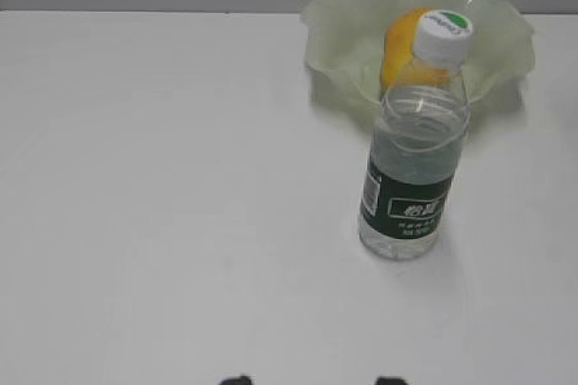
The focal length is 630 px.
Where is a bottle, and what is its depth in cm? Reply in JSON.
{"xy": [419, 133], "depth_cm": 37.6}
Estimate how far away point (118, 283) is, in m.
0.435
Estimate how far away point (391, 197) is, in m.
0.411
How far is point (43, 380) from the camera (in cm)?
38.4
